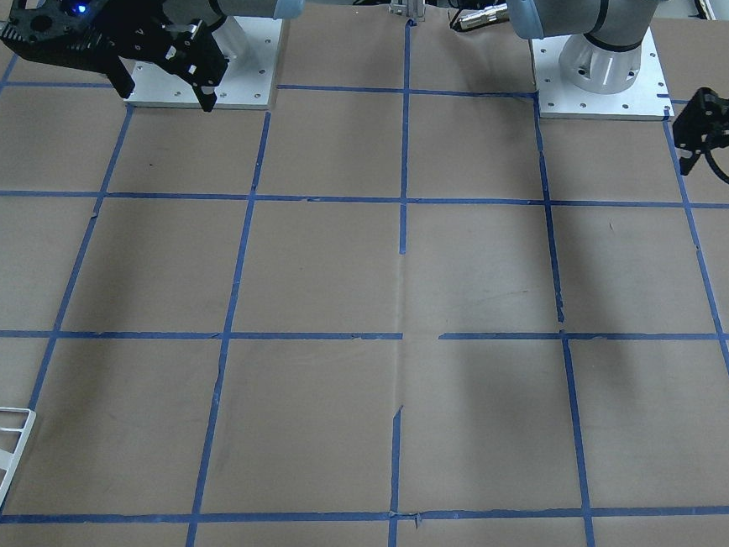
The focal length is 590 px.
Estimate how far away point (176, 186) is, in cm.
96.0
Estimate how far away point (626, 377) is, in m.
0.84
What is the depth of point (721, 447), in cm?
79.6
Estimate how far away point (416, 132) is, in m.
1.04
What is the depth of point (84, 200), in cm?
94.3
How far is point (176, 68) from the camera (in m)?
0.55
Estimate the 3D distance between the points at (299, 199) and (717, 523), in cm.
75.9
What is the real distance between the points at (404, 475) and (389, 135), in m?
0.57
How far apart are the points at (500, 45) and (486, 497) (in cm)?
82.9
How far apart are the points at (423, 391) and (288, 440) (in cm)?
18.9
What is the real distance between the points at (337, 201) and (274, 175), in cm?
12.3
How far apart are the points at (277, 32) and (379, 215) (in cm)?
46.1
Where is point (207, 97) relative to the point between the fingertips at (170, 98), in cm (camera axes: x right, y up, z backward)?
5.0, -0.6, 2.6
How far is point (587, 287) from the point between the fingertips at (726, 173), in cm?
32.2
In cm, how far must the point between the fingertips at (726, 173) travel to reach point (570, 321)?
33.0
